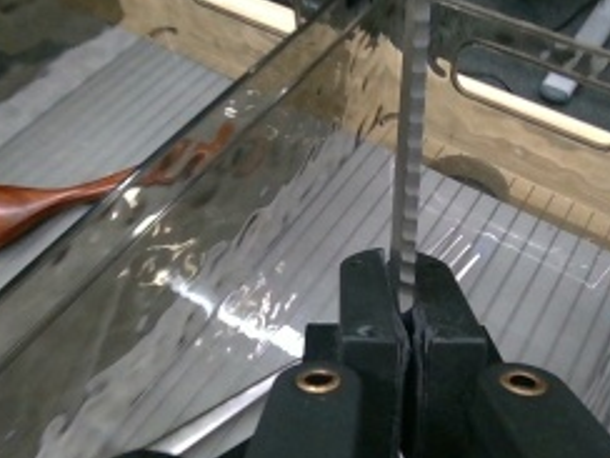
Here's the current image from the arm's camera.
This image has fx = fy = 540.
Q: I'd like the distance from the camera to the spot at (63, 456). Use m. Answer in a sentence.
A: Seen from the camera, the spot at (63, 456) lies at a depth of 0.210 m.
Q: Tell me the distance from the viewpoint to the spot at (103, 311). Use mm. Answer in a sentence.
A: The z-distance from the camera to the spot at (103, 311) is 193 mm.
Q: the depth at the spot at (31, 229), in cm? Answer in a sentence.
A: The range from the camera to the spot at (31, 229) is 27.3 cm.
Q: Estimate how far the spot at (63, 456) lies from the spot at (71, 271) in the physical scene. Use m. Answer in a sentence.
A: The spot at (63, 456) lies at a distance from the spot at (71, 271) of about 0.081 m.
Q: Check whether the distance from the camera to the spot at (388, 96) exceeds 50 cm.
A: No.
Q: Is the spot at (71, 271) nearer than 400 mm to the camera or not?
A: Yes.
